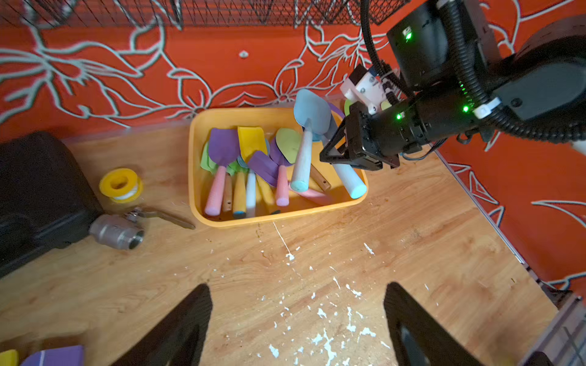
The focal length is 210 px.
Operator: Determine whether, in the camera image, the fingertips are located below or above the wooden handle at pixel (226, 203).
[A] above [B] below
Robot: B
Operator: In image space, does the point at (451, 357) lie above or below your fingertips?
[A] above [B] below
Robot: B
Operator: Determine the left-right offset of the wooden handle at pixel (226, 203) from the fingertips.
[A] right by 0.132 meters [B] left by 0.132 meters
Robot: B
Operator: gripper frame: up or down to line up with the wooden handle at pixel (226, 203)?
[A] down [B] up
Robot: A
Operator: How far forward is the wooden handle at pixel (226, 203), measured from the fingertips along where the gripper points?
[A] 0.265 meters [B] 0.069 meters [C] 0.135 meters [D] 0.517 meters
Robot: A
